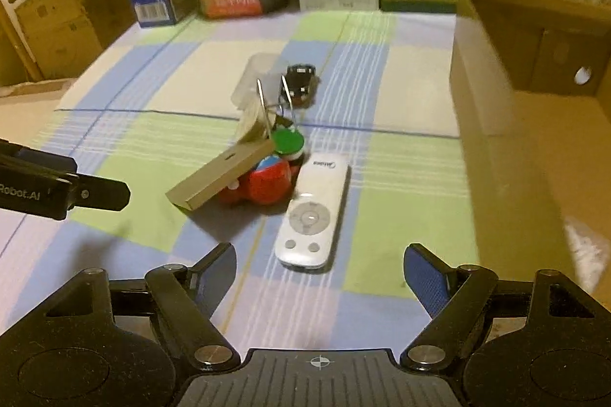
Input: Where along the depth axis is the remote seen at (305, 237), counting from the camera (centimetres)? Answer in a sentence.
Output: Relative to the camera, the remote seen at (305, 237) sits at a depth of 27.0 centimetres.
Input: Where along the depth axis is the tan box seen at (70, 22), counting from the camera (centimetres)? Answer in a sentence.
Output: Relative to the camera, the tan box seen at (70, 22) sits at a depth of 98.2 centimetres.
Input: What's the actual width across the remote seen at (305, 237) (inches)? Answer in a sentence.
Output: The real-world width of the remote seen at (305, 237) is close to 1.7 inches.
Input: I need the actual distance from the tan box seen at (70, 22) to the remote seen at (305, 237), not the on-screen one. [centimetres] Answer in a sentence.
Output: The tan box seen at (70, 22) and the remote seen at (305, 237) are 123.3 centimetres apart.
